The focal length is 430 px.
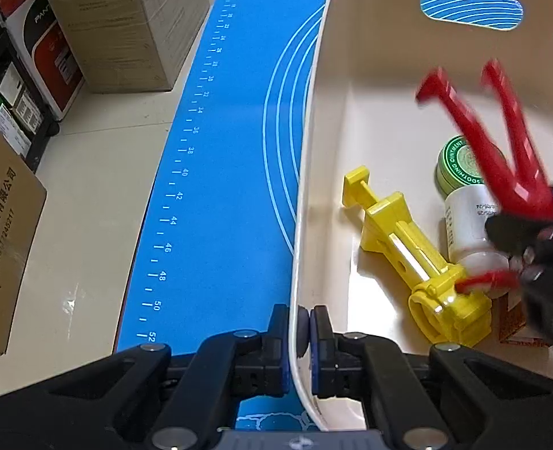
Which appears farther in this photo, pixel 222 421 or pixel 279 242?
pixel 279 242

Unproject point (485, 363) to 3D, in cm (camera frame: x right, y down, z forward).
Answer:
(4.3, 2.9, 7.9)

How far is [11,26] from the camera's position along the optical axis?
73.5 centimetres

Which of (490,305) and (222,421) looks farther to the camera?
(490,305)

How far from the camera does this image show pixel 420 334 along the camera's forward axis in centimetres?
22.4

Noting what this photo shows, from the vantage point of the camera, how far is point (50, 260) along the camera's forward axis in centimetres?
80.1

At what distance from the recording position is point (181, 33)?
3.252ft

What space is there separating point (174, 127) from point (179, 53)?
30.68 inches

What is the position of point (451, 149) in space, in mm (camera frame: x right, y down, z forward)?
(117, -51, 268)

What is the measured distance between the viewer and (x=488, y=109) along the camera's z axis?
1.009 ft

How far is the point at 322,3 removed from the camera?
1.298 feet

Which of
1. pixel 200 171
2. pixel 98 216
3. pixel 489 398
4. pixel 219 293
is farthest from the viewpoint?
pixel 98 216

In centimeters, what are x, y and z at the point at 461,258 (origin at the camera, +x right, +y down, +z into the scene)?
(10.2, 1.9, 22.0)

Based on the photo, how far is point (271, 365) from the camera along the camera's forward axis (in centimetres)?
9.9

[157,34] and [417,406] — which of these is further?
[157,34]

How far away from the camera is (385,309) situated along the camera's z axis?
9.25 inches

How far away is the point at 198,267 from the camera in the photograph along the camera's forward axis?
0.265 metres

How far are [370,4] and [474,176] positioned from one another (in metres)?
0.141

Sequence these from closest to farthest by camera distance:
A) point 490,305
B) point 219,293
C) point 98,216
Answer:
1. point 490,305
2. point 219,293
3. point 98,216

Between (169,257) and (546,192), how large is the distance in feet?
0.721

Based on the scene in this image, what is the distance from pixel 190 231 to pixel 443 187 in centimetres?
17.1

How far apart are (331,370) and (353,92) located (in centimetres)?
26.5

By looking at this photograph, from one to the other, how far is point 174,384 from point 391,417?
4.6cm
